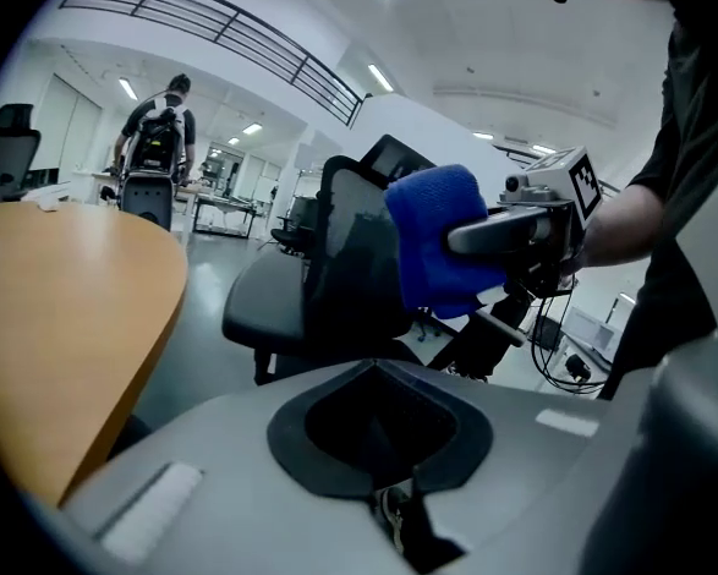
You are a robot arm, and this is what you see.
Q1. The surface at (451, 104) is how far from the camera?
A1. 4.17m

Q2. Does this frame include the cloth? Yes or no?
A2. yes

